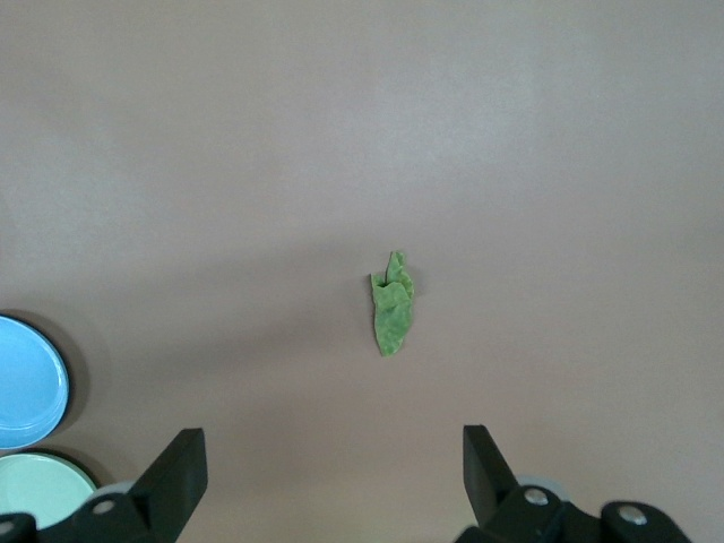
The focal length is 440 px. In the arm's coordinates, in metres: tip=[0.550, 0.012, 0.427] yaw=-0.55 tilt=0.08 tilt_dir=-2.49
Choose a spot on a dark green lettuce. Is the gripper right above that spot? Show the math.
Dark green lettuce: pixel (393, 306)
Spot straight below the gripper: (362, 258)
Gap right in the picture ≈ 0.040 m
Gap up in the picture ≈ -0.062 m
Picture right, in the arm's axes = (cos(yaw), sin(yaw)) = (cos(-0.55), sin(-0.55)) = (0.853, -0.523)
Picture up, in the arm's axes = (-sin(yaw), cos(yaw)) = (0.523, 0.853)
Move = gap right × picture right + gap up × picture up = 0.040 × (0.853, -0.523) + (-0.062) × (0.523, 0.853) = (0.002, -0.074) m
New position = tip + move = (0.550, 0.012) + (0.002, -0.074) = (0.552, -0.062) m
Length of the move = √(0.002² + (-0.074)²) = 0.074 m
Lined up (within 0.02 m)? 0.074 ≥ 0.02, so no
